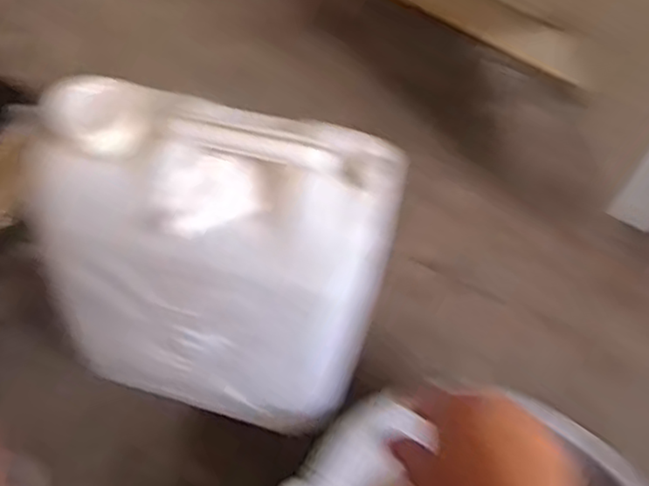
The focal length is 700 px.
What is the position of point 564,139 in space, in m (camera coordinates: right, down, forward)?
(0.364, -0.168, 1.154)

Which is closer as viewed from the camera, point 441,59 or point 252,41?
point 441,59

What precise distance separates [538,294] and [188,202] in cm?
65.8

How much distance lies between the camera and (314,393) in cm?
80.2

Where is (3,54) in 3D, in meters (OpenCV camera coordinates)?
(-0.651, -0.382, 1.307)

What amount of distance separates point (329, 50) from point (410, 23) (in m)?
0.189

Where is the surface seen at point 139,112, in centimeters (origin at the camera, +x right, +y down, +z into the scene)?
(-17.7, -12.4, 63.9)

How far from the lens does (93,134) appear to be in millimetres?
616

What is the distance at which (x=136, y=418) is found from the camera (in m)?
0.833

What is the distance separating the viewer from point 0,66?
1.296m

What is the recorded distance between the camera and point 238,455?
833mm

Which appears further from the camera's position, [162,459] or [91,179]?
[162,459]

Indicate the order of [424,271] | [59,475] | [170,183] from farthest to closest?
[424,271] → [59,475] → [170,183]

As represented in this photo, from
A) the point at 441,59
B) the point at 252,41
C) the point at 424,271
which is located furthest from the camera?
the point at 252,41

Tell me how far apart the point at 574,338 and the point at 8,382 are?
2.500 ft

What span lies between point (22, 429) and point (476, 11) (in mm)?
1005

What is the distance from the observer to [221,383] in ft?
2.665

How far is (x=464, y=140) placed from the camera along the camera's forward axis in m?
1.299

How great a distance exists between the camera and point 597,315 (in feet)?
3.521

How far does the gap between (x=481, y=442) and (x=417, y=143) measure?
3.168 ft

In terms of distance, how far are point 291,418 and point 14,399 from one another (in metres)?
0.317

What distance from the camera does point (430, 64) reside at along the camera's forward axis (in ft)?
4.391

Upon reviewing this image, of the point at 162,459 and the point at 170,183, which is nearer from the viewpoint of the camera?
the point at 170,183
